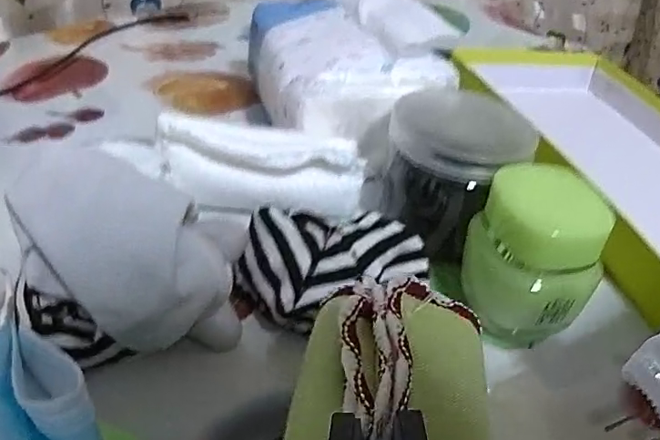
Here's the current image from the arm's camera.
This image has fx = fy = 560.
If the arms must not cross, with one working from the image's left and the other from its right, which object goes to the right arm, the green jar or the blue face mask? The green jar.
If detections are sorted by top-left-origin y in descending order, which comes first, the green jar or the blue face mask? The blue face mask.
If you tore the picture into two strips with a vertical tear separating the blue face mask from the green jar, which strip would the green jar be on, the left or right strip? Right.
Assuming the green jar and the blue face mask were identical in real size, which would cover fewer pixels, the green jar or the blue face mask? The green jar.
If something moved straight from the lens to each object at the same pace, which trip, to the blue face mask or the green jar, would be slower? The green jar.
